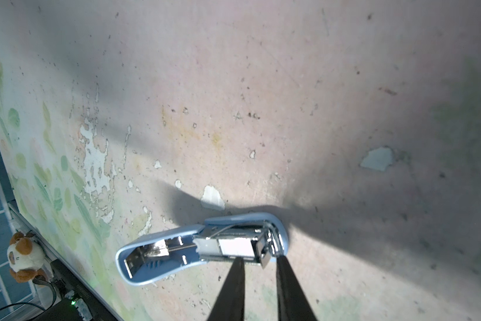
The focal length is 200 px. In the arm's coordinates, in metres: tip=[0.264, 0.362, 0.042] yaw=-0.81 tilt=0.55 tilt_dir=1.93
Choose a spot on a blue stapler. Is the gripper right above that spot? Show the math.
Blue stapler: pixel (250, 237)
Spot straight below the gripper: (270, 245)
Gap right in the picture: about -0.009 m
Gap up in the picture: about 0.005 m
Picture right, in the arm's axes = (cos(yaw), sin(yaw)) = (cos(-0.81), sin(-0.81)) = (0.689, -0.724)
Picture up, in the arm's axes = (-sin(yaw), cos(yaw)) = (0.724, 0.689)
Move = gap right * picture right + gap up * picture up = -0.009 * (0.689, -0.724) + 0.005 * (0.724, 0.689) = (-0.003, 0.010) m
Target = tip + move = (0.264, 0.362) + (-0.003, 0.010) = (0.261, 0.372) m
Distance to move = sqrt((-0.003)^2 + 0.010^2) = 0.010 m
Lined up (within 0.02 m)? 0.010 < 0.02, so yes
